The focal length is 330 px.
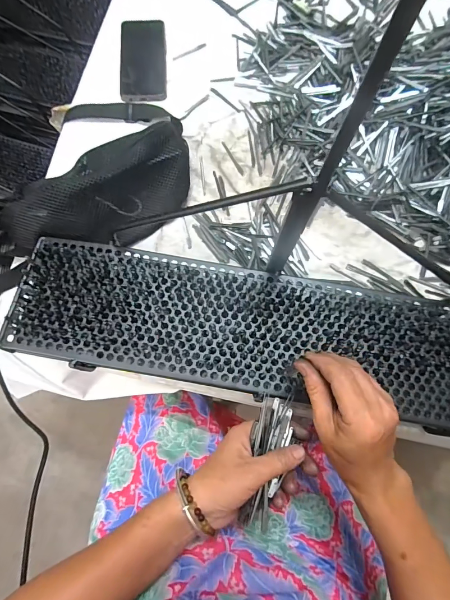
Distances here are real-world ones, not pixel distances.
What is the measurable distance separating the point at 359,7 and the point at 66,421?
3.881ft

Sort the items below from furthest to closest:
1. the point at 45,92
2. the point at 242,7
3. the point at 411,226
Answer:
the point at 45,92 > the point at 242,7 > the point at 411,226

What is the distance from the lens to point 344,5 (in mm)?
605

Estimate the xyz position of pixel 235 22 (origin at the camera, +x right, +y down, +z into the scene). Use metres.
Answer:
(0.020, -0.498, 0.591)

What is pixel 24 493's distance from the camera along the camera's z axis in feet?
3.078

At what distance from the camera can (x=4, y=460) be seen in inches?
37.88

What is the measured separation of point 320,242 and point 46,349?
0.384 metres

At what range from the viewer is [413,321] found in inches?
15.06

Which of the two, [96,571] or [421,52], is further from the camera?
[421,52]

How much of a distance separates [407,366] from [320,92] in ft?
1.507

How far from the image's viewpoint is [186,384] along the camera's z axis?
428mm

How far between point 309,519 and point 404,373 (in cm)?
22.0

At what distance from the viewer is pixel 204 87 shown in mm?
559

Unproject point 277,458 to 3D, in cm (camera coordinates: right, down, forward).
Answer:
(4.9, 15.0, 31.0)

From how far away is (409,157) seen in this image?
1.699ft

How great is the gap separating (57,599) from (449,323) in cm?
46.8

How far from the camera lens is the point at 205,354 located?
14.39 inches

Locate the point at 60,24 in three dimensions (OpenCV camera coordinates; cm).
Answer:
(-40.8, -68.1, 81.6)

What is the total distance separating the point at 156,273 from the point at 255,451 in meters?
0.222

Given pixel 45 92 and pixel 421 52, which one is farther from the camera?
pixel 45 92

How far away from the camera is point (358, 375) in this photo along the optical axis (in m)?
0.278

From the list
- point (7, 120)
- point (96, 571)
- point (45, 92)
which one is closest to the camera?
point (96, 571)

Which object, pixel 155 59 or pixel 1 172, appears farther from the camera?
pixel 1 172
